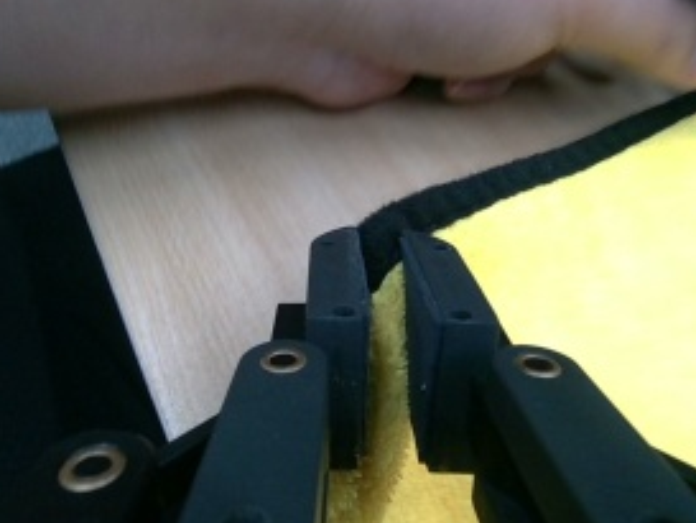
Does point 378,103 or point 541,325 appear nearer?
point 541,325

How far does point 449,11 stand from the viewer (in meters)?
0.149

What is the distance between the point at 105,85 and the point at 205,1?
1.43 inches

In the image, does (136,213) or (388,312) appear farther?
(136,213)

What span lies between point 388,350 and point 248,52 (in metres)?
0.099

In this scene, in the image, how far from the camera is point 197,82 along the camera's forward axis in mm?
159

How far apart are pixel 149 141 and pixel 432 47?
0.300 feet

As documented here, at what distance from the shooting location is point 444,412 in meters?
0.078

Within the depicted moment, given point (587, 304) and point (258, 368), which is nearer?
point (258, 368)

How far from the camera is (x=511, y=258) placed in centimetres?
14.7

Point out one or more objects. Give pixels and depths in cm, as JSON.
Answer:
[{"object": "cloth", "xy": [659, 269], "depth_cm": 15.7}]

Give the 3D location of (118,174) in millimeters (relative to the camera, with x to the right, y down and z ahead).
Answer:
(-69, -26, 165)

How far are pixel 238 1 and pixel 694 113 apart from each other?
6.11 inches

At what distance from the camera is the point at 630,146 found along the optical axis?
18.1 cm

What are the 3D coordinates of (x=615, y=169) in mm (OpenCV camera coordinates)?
(84, -29, 176)

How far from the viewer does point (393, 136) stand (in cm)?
18.1

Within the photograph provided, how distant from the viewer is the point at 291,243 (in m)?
0.153

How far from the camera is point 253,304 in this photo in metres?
0.139
